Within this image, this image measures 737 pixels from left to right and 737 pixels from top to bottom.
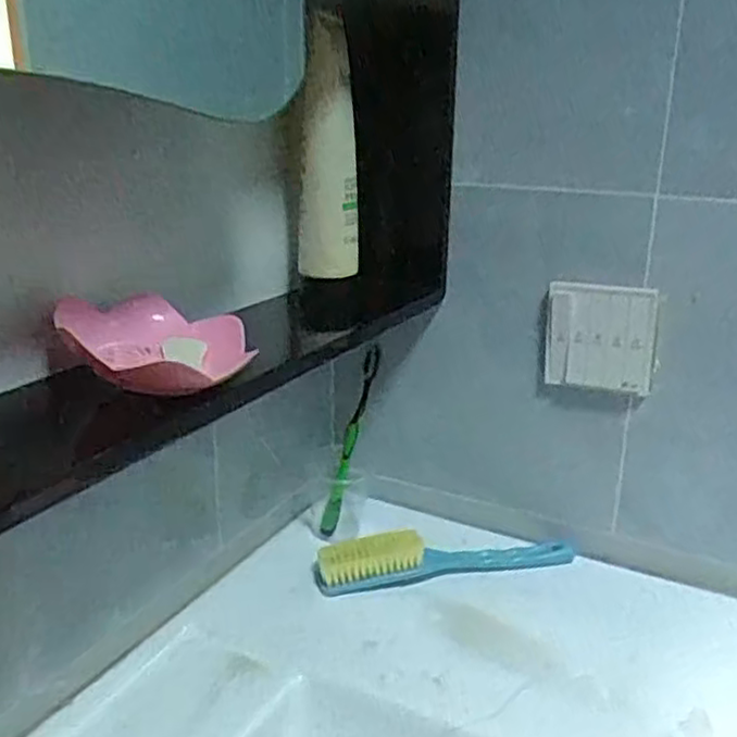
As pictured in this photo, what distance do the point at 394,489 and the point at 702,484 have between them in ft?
0.944

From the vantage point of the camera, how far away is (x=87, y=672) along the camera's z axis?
540 mm

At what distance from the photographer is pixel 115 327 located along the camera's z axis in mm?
453

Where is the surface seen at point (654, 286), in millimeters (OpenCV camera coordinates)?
(226, -65, 612)

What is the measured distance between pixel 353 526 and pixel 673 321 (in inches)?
13.35

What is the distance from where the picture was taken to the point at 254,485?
72.6 centimetres

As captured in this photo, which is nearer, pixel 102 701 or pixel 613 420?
pixel 102 701

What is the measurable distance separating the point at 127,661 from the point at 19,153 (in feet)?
1.187

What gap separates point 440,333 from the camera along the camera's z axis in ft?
2.386

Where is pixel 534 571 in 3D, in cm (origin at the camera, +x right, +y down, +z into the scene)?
(14.7, 18.0, 69.0)

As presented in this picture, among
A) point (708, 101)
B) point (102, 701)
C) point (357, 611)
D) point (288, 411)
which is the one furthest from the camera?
point (288, 411)

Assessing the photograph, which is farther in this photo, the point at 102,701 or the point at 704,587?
the point at 704,587

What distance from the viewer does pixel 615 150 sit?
61.7cm

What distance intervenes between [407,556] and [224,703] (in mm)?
194

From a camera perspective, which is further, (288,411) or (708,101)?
(288,411)

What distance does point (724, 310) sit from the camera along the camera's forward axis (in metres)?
0.604

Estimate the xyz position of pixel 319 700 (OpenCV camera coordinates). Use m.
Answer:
(-0.035, 0.235, 0.549)

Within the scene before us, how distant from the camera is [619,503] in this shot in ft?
2.233

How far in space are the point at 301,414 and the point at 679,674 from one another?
37.6cm

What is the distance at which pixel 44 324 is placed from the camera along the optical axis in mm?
454

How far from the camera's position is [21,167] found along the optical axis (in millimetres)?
424

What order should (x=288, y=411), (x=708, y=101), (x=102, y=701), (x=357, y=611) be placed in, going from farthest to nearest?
(x=288, y=411)
(x=357, y=611)
(x=708, y=101)
(x=102, y=701)

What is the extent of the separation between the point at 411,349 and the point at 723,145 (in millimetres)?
311
